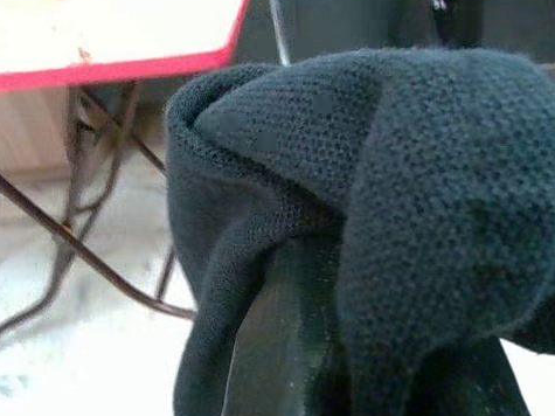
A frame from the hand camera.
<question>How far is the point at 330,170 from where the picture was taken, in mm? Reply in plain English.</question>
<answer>Looks like 62 mm.</answer>
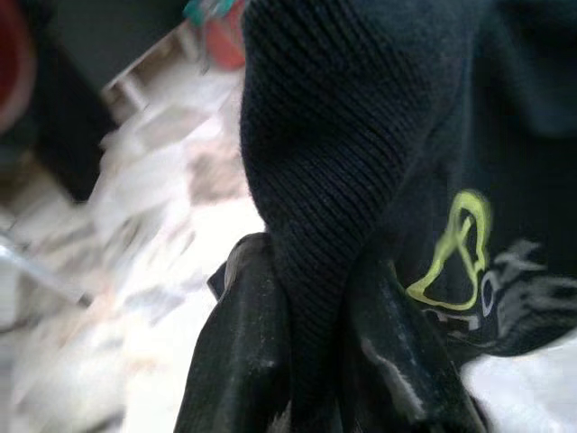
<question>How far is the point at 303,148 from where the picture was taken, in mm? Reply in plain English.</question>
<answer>Looks like 62 mm.</answer>
